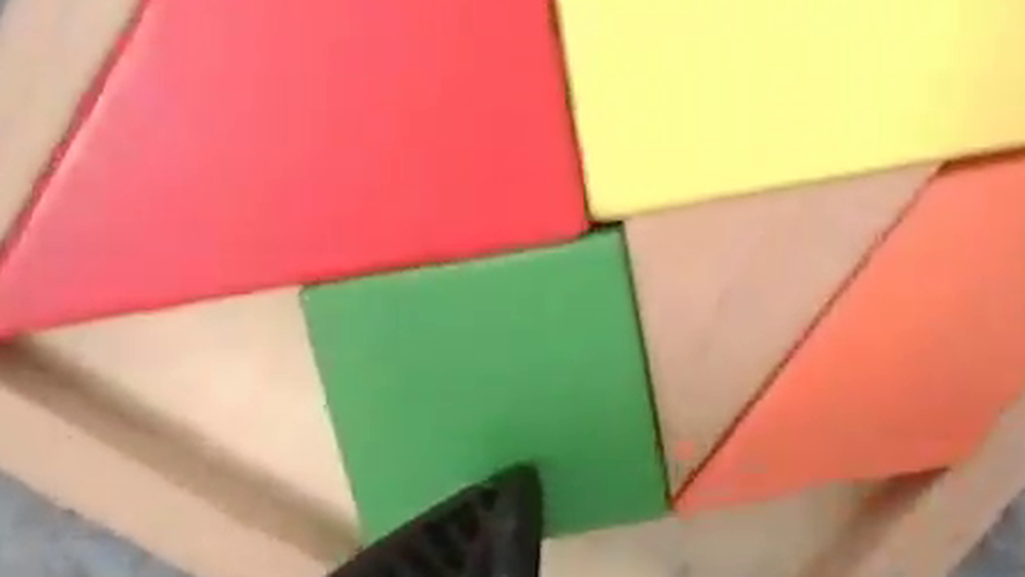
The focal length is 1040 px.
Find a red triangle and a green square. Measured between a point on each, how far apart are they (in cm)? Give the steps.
Red triangle: at (332, 102), depth ≈ 11.2 cm
Green square: at (483, 378), depth ≈ 12.4 cm
Difference across the image ≈ 3.4 cm
Depth difference = 12.4 - 11.2 = 1.2 cm
Distance = √(difference across the image² + depth difference²) = √(3.4² + 1.2²) = 3.6 cm
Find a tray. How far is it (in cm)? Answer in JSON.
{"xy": [998, 456], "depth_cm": 12.8}
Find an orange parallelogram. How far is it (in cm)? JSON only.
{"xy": [952, 311], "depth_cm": 12.2}
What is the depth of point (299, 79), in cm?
11.2
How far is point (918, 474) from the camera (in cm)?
13.2
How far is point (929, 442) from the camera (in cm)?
12.7
